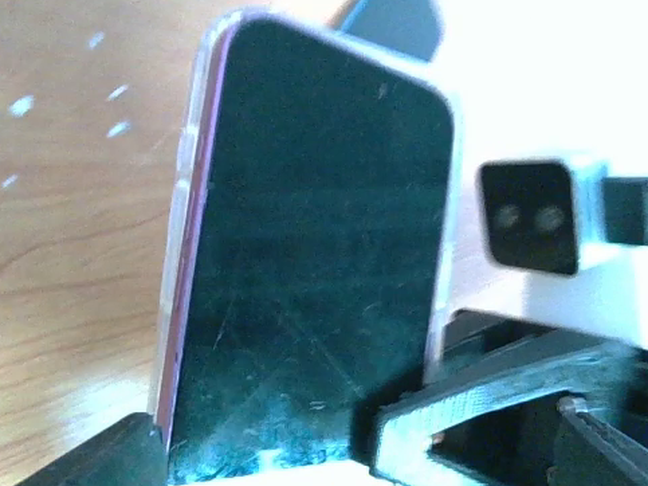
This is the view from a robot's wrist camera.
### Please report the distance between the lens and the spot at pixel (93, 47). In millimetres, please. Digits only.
168

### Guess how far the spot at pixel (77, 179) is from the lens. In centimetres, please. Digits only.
16.5

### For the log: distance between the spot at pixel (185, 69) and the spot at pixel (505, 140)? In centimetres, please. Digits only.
42.0

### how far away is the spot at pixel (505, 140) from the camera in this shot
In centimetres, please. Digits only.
54.0

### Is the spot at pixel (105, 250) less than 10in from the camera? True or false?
True.

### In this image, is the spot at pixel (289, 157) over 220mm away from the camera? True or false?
False.

